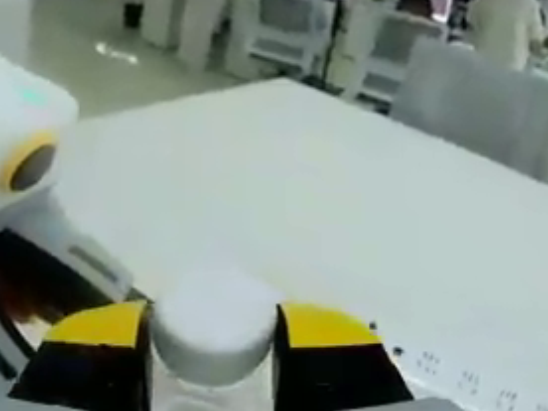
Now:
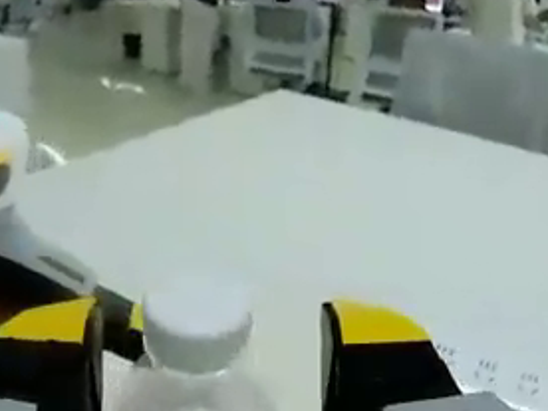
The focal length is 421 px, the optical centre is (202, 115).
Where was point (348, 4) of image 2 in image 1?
[354, 3]
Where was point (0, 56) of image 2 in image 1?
[4, 11]
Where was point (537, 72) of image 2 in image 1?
[534, 98]
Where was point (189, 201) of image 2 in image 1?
[187, 181]
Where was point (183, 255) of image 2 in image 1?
[179, 235]
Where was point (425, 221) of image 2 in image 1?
[417, 229]
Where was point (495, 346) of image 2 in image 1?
[475, 360]
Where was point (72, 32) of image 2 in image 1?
out of view
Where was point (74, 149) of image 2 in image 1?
hidden
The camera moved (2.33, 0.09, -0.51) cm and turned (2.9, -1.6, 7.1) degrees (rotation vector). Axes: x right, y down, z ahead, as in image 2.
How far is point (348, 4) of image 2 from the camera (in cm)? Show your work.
Match in image 1: (354, 3)
Lens distortion: too large to triangulate
Depth ≈ 319.7 cm
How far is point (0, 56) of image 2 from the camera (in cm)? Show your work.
Match in image 1: (4, 11)
Lens distortion: too large to triangulate
Depth ≈ 176.0 cm
